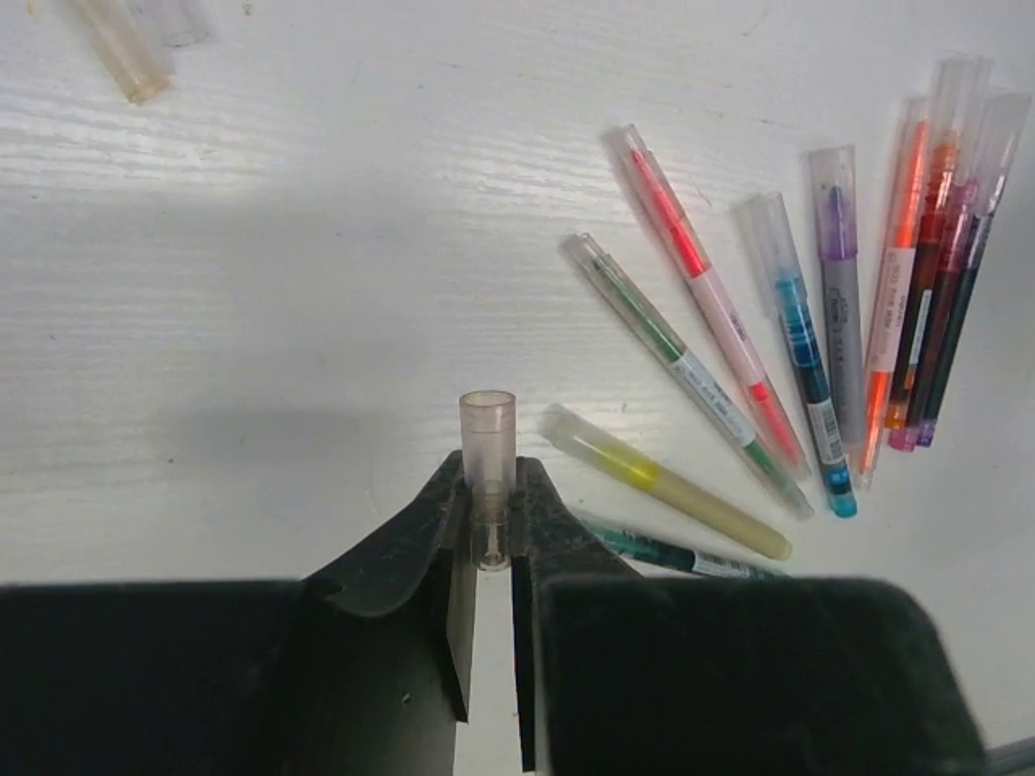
* **the pen cap at <832, 165> breadth:** 0.015 m
* **the pen cap at <832, 165> longest visible dimension:** 0.038 m
* **the yellow highlighter at <573, 435> to the blue pen at <760, 217> straight line:** 0.098 m
